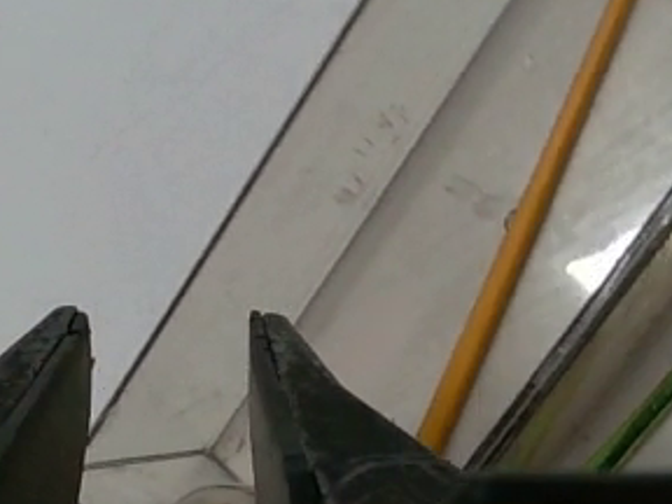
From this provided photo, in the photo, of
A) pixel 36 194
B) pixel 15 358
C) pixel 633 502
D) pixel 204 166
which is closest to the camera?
pixel 633 502

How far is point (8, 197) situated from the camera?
1.084 feet

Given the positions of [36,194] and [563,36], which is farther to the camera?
[36,194]

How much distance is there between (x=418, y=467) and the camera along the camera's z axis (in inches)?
3.42

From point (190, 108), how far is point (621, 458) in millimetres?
164

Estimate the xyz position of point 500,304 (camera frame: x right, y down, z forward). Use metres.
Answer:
(0.041, 0.013, 0.241)

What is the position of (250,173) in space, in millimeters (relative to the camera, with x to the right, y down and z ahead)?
(-27, -24, 282)

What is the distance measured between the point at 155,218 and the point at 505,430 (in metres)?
0.16

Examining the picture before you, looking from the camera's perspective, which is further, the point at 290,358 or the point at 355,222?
the point at 355,222

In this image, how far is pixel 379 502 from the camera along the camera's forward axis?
0.08 metres

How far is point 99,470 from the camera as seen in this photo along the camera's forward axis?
0.23 metres

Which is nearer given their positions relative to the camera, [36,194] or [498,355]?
[498,355]

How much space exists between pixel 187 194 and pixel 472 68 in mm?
98

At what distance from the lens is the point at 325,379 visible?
0.384 feet

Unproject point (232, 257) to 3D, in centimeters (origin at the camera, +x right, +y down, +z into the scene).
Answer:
(-2.6, 0.1, 22.4)

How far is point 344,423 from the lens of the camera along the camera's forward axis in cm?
10.0

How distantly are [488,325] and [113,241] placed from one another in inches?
5.22

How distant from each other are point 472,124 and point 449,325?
0.05 meters

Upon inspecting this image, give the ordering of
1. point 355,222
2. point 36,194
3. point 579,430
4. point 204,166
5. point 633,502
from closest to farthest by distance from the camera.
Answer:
point 633,502 → point 579,430 → point 355,222 → point 204,166 → point 36,194

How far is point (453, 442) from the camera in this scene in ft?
0.80

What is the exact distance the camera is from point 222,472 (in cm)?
26.4

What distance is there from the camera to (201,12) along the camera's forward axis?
0.30m

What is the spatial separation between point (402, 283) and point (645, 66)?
0.08 m
